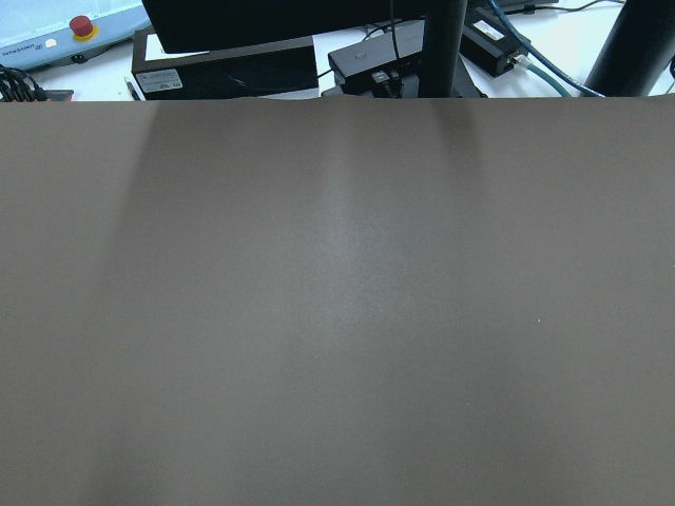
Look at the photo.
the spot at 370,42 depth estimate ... 60.8 centimetres
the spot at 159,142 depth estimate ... 48.8 centimetres
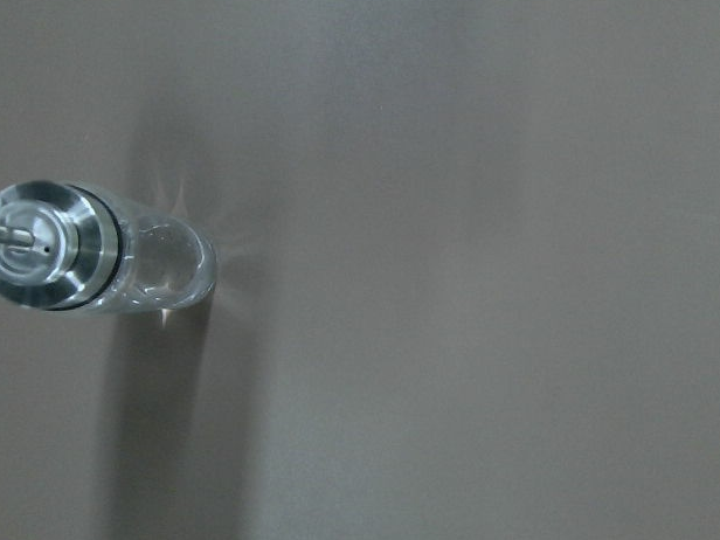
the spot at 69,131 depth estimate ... 37.7 centimetres
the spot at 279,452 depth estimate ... 37.6 centimetres
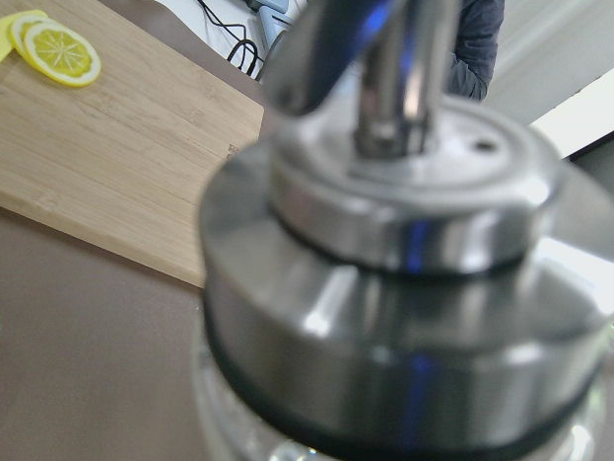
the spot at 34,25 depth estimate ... 36.3 centimetres
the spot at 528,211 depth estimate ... 14.3 centimetres
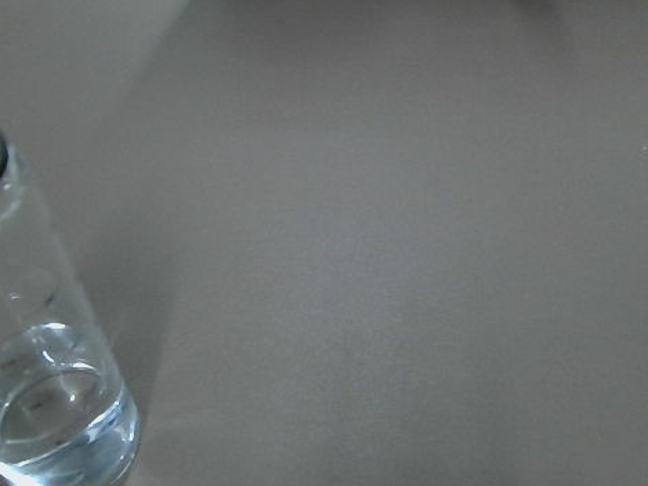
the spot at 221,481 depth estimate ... 26.4 centimetres
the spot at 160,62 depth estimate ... 51.6 centimetres
